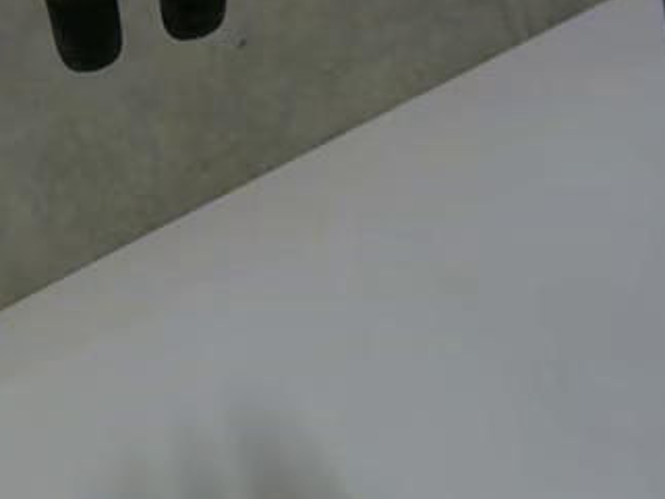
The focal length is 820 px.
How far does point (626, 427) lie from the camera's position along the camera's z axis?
10.55 inches

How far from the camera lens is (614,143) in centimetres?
46.4

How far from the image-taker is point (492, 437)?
0.288 meters

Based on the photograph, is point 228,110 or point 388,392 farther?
point 228,110

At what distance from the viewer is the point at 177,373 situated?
425 mm

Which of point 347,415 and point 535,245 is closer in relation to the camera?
point 347,415

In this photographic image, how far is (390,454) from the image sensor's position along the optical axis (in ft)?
0.987

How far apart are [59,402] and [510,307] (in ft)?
0.843

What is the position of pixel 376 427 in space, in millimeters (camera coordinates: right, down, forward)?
(17, 70, 319)

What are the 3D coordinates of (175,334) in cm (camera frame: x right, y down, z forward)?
(-9.2, 5.0, 46.7)

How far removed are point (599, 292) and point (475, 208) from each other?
0.421 feet

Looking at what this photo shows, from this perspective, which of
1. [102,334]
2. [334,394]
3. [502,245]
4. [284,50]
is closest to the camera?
[334,394]

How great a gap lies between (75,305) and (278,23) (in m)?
0.262

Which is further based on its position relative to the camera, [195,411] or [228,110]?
[228,110]

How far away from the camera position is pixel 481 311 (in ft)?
1.204

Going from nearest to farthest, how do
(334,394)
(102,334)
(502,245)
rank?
(334,394), (502,245), (102,334)

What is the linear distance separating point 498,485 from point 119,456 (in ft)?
0.622

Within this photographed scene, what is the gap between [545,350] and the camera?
0.321 m

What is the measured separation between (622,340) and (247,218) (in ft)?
1.088

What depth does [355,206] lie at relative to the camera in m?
0.532

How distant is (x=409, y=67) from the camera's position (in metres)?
0.675

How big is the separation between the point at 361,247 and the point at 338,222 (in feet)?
0.154

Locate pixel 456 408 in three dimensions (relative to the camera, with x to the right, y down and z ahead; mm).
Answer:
(46, 60, 311)
